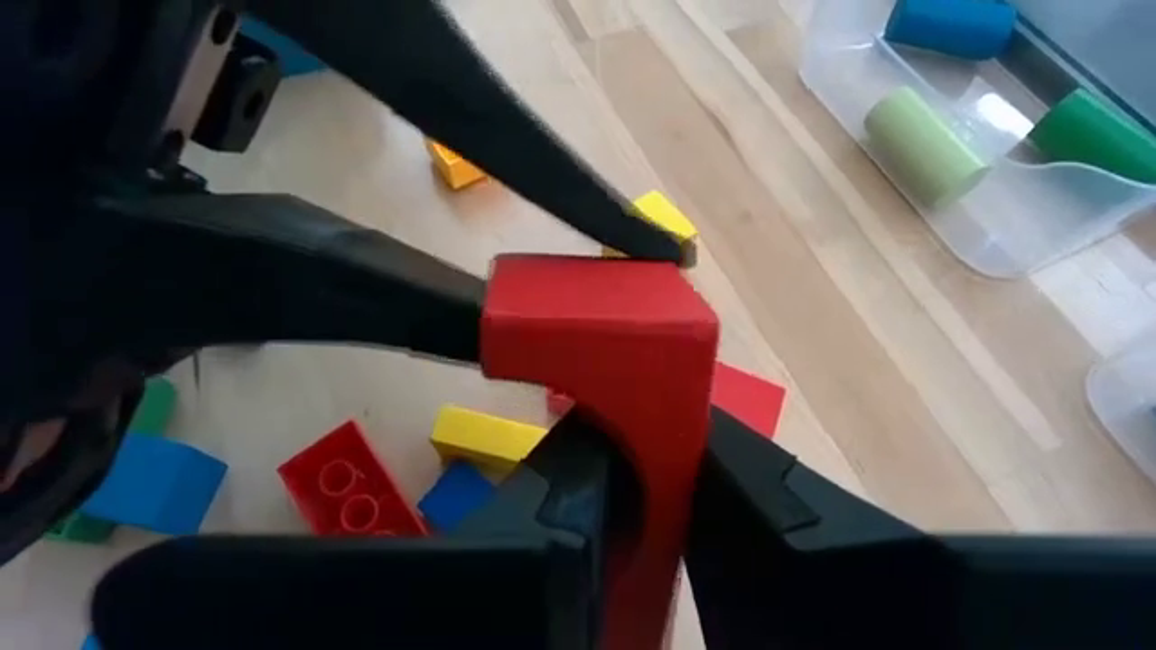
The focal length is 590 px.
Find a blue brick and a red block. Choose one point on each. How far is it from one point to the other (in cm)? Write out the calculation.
Blue brick: at (154, 495), depth ≈ 20.2 cm
Red block: at (338, 481), depth ≈ 21.6 cm
Difference across the image ≈ 5.9 cm
Depth difference = 21.6 − 20.2 = 1.4 cm
Distance = √(difference across the image² + depth difference²) = √(5.9² + 1.4²) = 6.1 cm
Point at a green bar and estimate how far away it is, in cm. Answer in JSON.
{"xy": [1086, 132], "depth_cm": 30.5}
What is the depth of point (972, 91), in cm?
35.3
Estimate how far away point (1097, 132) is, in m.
0.303
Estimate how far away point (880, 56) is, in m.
0.363
